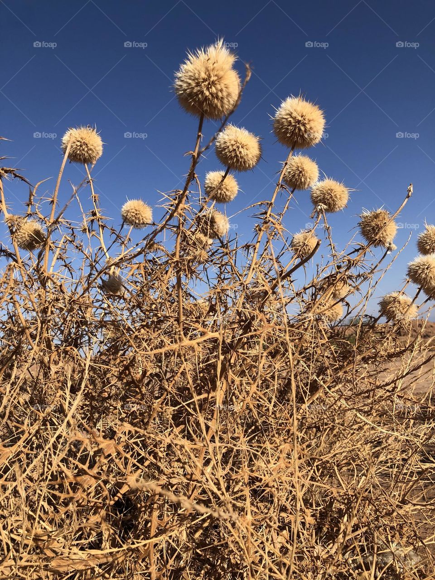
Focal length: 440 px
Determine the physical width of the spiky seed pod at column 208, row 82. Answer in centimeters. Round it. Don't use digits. Five centimetres.
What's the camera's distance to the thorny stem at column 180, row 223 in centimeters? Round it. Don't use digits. Twenty-nine centimetres.
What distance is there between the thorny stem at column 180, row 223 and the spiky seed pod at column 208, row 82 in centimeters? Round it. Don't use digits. Twelve centimetres.
